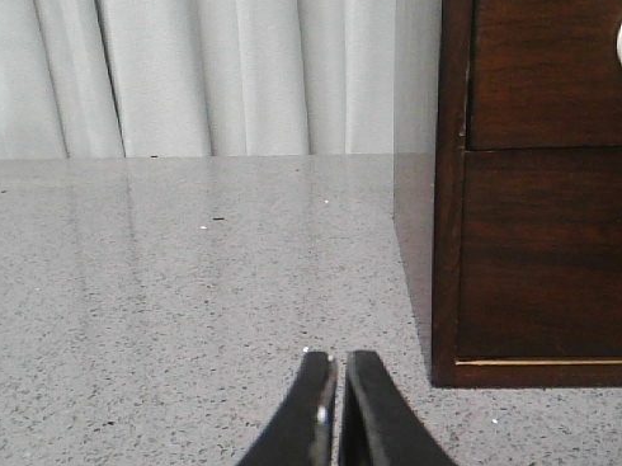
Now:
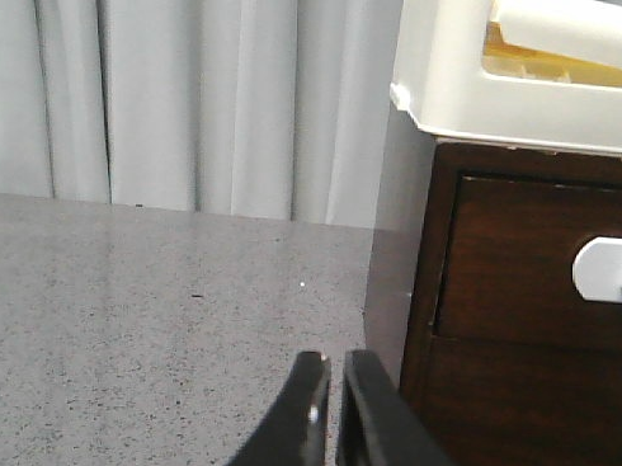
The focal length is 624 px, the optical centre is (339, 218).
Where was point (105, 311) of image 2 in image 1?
[126, 239]
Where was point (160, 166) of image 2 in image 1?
[170, 113]
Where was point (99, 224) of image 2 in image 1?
[115, 173]
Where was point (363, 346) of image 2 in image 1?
[395, 243]
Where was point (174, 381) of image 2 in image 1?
[200, 286]
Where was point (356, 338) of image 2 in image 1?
[387, 237]
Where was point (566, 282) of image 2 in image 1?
[611, 62]
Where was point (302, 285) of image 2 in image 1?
[327, 201]
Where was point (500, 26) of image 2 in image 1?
out of view
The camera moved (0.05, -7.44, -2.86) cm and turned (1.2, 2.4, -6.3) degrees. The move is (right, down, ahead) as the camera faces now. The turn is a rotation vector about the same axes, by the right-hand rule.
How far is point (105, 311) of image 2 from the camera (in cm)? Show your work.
Same point in image 1: (126, 239)
Lens distortion: small
Without the rotation = (126, 239) rotated by (-1.2, -2.4, 6.3) degrees = (95, 227)
Disparity in y = 227 - 311 = -84 px
Pixels from centre = 227 - 218 = 9 px
Depth = (focal length × move down - pixels from centre × move ahead) / disparity = (624 × (-7.44) - 9 × (-2.86)) / (-84) = (-4642.56 - (-25.74)) / (-84) = -4616.82 / (-84) = 55.0 cm
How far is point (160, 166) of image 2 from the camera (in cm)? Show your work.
Same point in image 1: (170, 113)
Lens distortion: small
Without the rotation = (170, 113) rotated by (-1.2, -2.4, 6.3) degrees = (154, 106)
Disparity in y = 106 - 166 = -60 px
Pixels from centre = 106 - 218 = -112 px
Depth = (focal length × move down - pixels from centre × move ahead) / disparity = (624 × (-7.44) - (-112) × (-2.86)) / (-60) = (-4642.56 - 320.32) / (-60) = -4962.88 / (-60) = 82.7 cm
